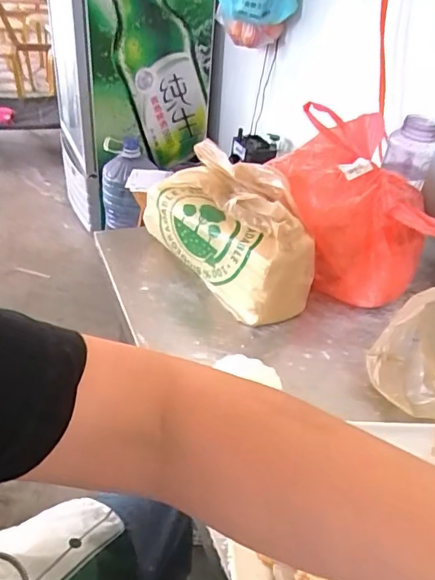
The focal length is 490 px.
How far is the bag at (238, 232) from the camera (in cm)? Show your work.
Opposite edges: (165, 177), (302, 312)
True size ≈ 25.1 cm
Apparent size = √((302 − 165)² + (312 − 177)²) = 192 px
Depth = focal length × true size ÷ apparent size = 490 × 25.1 ÷ 192 = 64.1 cm
